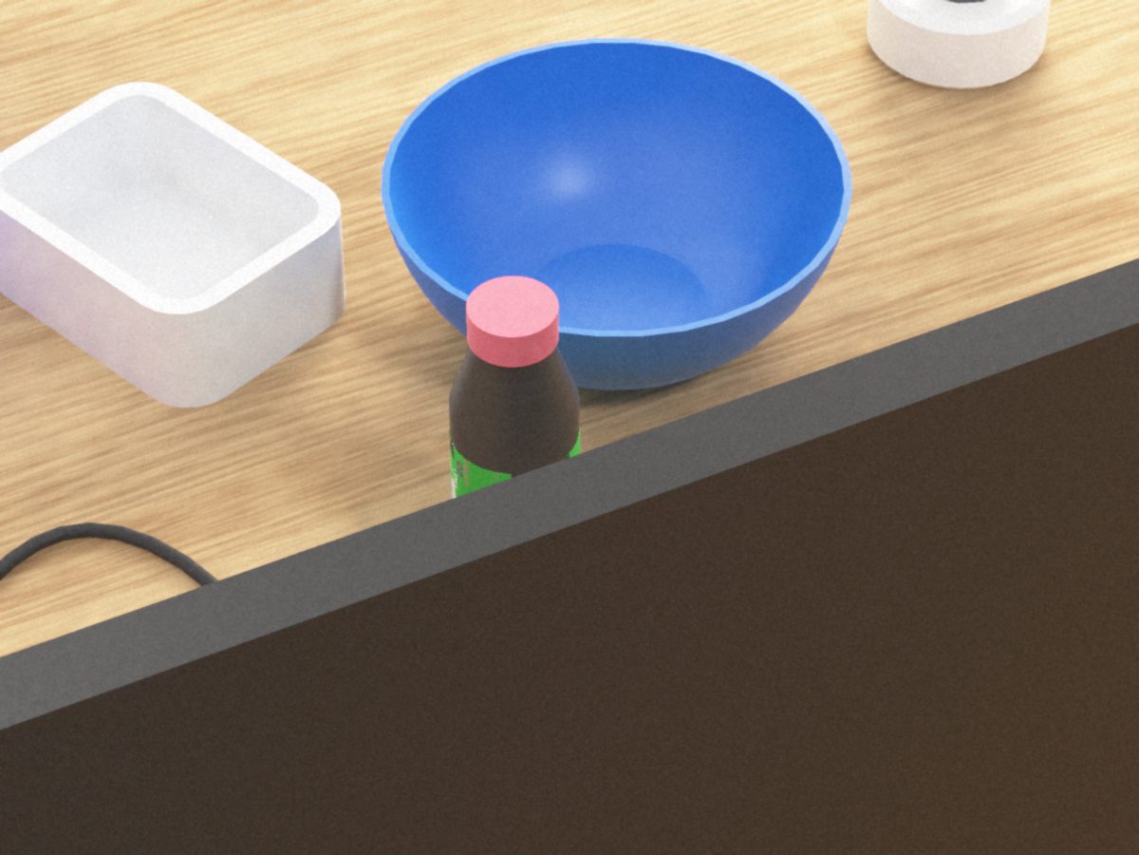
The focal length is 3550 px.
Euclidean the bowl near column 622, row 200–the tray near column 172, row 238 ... 18 centimeters
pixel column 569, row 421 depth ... 117 centimeters
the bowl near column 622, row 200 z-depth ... 139 centimeters
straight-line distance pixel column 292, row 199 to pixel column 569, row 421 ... 22 centimeters
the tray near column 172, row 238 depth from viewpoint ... 138 centimeters
